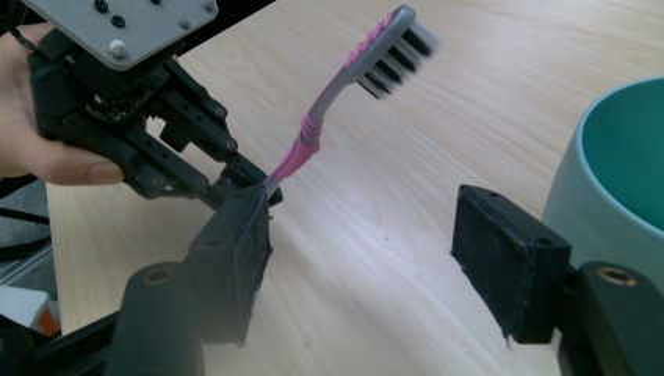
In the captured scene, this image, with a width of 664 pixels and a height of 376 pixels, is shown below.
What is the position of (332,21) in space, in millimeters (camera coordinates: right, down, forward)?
(2, -208, 424)

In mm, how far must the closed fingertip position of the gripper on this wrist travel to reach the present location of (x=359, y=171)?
170

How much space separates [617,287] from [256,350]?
0.671 feet

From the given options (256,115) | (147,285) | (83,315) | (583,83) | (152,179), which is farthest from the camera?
(256,115)

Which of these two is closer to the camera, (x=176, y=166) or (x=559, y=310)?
(x=559, y=310)

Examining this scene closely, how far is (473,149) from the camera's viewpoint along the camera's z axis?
0.267 meters

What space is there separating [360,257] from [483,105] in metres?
0.170

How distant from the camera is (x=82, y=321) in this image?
255 millimetres

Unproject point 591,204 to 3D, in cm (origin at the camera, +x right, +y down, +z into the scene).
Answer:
(9.9, 0.6, 12.8)

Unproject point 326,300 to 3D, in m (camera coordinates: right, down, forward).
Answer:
(-0.003, 0.075, 0.226)

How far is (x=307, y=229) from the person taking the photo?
26.0 cm

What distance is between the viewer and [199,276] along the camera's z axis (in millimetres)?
68

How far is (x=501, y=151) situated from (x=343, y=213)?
0.131m

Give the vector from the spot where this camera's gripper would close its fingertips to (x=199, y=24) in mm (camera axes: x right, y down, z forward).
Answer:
(-67, -79, 38)

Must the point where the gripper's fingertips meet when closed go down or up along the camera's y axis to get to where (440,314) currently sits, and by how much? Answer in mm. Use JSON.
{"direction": "down", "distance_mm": 70}

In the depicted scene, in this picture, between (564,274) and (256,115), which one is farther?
(256,115)

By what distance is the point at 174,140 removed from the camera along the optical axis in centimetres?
22.0

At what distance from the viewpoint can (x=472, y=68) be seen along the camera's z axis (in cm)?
32.0

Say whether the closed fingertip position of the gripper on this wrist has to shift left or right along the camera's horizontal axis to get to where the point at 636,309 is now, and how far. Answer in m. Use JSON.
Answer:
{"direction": "right", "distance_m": 0.042}

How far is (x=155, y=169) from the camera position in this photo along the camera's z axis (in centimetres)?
18.2

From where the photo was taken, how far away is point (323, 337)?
213 millimetres

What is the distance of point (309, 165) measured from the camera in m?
0.297

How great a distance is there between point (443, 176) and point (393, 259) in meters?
0.077

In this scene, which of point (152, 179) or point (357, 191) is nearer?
point (152, 179)

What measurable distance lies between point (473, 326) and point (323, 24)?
0.376m

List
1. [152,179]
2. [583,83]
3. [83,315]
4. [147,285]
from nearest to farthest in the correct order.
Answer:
1. [147,285]
2. [152,179]
3. [83,315]
4. [583,83]

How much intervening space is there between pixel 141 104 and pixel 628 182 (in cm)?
26.4
